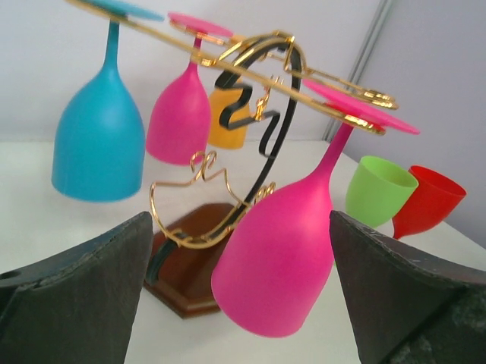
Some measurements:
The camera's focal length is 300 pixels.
> left or right: which way should the green cup at (382, 186) move to be centred horizontally in the shot?
Left
> Relative to the red cup at (437, 195), how far left/right, up/down and forward/back is the green cup at (382, 186), using the camera's directions?
3.5 inches left, then 0.5 inches up, then 0.9 inches back
